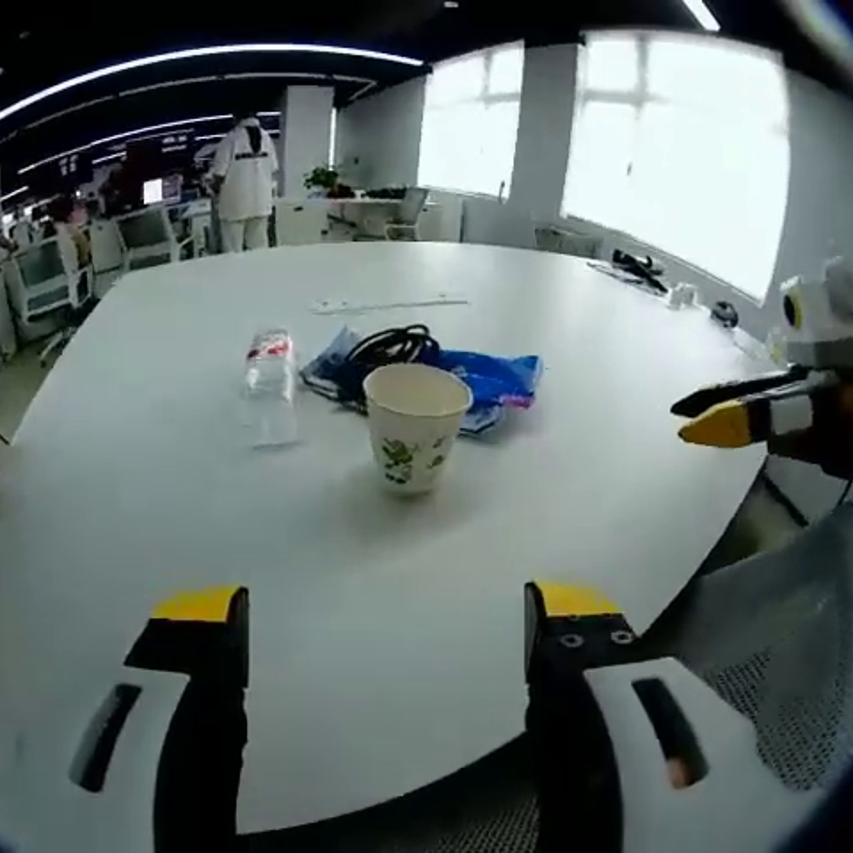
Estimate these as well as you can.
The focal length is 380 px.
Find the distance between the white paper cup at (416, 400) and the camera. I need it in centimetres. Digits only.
29
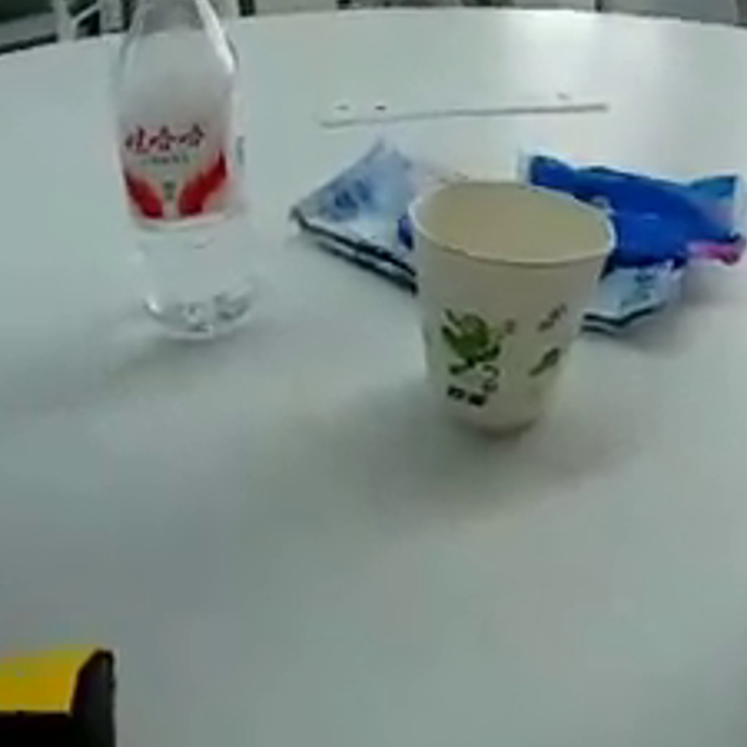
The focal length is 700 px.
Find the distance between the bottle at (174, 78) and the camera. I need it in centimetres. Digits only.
24
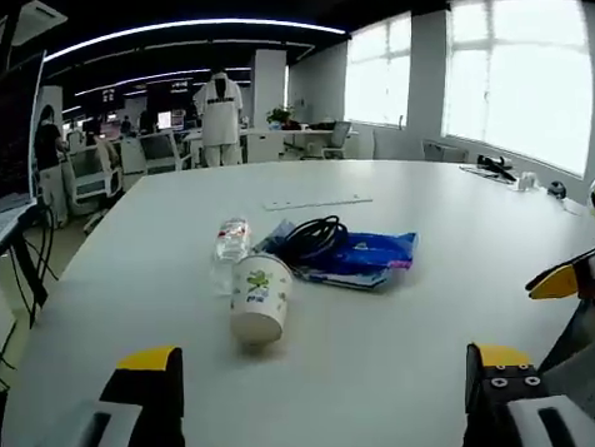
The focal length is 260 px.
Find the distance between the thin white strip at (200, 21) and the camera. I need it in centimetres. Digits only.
281
